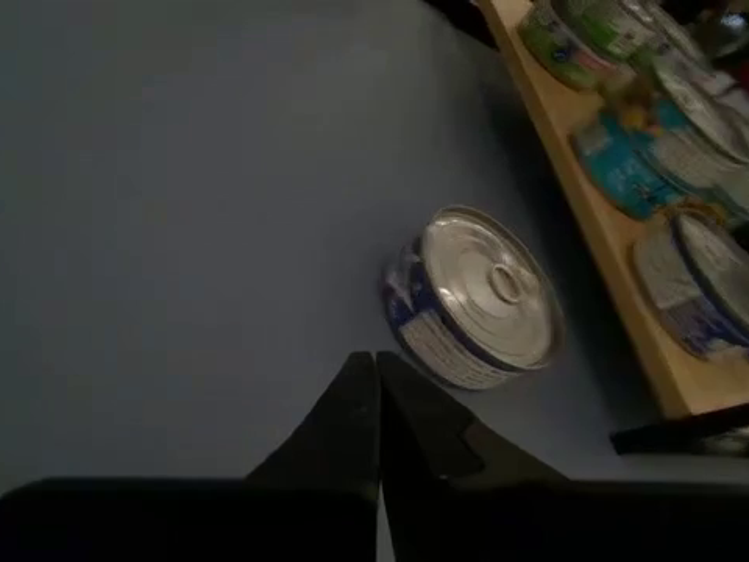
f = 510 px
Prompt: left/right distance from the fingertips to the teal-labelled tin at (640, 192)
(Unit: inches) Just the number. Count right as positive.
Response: 7.4

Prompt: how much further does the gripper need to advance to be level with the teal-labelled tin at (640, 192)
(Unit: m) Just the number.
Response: 0.219

